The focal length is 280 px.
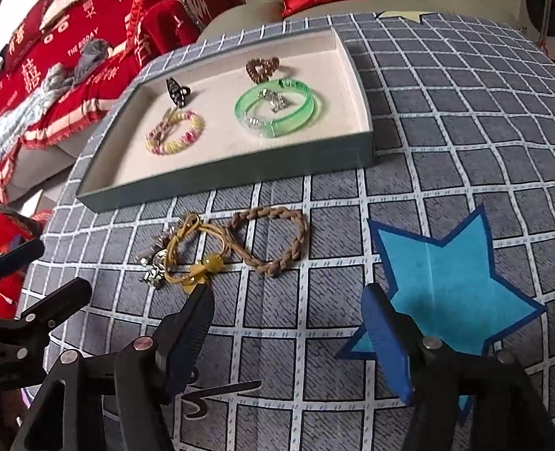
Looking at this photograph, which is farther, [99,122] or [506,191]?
[99,122]

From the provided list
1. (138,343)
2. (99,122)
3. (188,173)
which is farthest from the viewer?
(99,122)

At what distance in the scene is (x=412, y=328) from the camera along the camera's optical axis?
3.23 inches

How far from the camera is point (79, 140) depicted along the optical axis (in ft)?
3.61

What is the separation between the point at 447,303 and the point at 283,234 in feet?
0.38

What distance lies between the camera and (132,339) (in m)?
0.18

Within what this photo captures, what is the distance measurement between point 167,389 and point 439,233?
0.17 m

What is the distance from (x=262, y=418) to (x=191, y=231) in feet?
0.47

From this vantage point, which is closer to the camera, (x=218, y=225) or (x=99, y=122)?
(x=218, y=225)

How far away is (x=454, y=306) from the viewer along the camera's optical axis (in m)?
0.13

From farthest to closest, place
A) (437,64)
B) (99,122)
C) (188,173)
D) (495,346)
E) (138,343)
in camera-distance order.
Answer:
(99,122) > (437,64) > (188,173) > (495,346) > (138,343)

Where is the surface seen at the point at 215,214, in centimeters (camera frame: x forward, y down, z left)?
(21.2, -0.8, 4.9)

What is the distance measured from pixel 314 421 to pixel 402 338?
8.8 cm

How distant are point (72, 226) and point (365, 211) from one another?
331 millimetres

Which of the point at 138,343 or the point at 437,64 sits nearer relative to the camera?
the point at 138,343

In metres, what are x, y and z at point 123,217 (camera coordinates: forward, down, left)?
(0.245, -0.007, 0.155)

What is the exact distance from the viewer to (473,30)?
0.27 m

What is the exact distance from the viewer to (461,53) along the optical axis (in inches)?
9.54

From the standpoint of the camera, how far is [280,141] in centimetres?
22.8

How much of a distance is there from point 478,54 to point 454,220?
0.28m

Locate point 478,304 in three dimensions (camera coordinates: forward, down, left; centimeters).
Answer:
(12.6, 4.8, -11.9)

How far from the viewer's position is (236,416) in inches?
5.29

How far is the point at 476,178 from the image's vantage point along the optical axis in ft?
0.53
